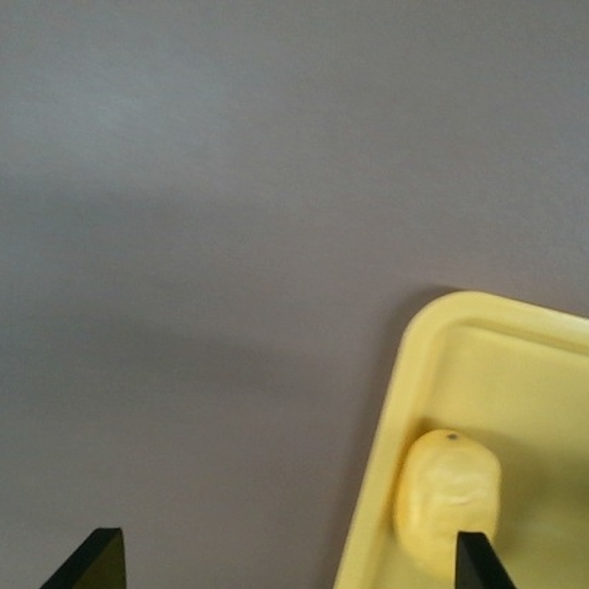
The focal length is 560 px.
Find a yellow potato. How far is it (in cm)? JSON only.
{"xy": [449, 478], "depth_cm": 29.4}
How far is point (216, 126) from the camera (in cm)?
29.7
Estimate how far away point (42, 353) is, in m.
0.348
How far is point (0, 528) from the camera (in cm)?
38.4
